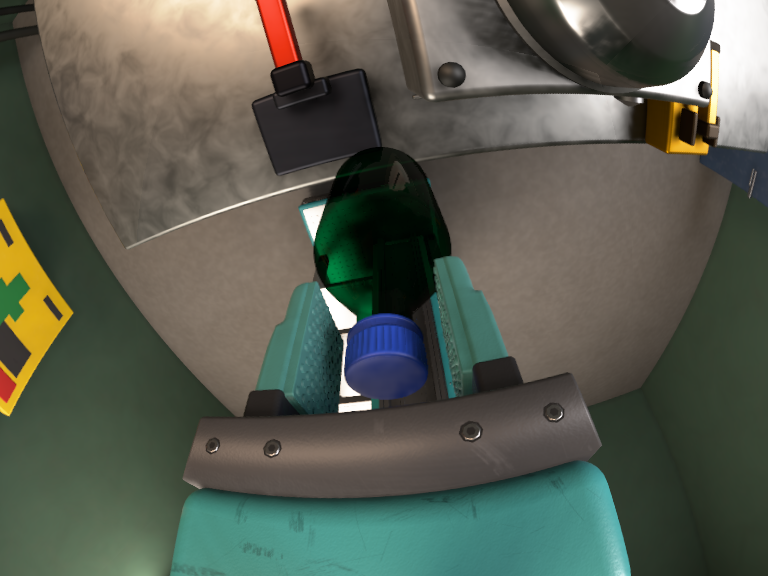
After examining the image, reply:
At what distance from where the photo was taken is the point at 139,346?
1.750 metres

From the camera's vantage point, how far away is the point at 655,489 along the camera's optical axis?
1.856 metres

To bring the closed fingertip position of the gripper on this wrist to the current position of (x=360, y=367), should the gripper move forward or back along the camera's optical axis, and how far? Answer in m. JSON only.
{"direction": "back", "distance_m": 0.035}

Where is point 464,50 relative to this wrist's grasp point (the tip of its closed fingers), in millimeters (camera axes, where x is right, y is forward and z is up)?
(69, 83, 212)

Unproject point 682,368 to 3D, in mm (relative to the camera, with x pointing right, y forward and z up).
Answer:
(2868, 2014, -773)

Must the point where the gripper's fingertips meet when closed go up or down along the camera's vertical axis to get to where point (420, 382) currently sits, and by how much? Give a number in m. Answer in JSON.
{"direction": "down", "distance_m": 0.024}

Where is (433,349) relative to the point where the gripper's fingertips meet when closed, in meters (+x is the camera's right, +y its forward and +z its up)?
(0.134, 0.713, -0.160)

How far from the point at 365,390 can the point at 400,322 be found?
2.7 centimetres

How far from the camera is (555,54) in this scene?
0.194 metres

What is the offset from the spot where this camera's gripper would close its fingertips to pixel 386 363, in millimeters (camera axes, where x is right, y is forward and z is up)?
(1, -36, -16)

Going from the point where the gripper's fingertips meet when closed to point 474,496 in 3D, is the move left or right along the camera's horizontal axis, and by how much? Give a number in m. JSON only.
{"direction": "right", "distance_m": 0.016}

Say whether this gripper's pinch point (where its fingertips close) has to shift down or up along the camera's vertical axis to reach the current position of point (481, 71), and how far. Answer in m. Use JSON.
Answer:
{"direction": "up", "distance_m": 0.199}

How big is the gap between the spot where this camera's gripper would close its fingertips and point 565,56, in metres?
0.260

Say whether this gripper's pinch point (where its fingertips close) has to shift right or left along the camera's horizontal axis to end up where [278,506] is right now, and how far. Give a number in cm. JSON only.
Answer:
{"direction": "left", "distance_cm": 2.1}

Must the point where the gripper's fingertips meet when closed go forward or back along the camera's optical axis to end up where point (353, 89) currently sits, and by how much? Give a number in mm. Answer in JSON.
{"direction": "forward", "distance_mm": 217}

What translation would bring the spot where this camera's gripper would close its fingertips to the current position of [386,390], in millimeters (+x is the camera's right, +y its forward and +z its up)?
(1, -26, -28)

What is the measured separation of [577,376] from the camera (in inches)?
95.05

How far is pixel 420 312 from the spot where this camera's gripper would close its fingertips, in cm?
87.9

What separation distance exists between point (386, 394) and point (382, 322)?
2.6cm

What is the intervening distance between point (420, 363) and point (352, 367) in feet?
0.070
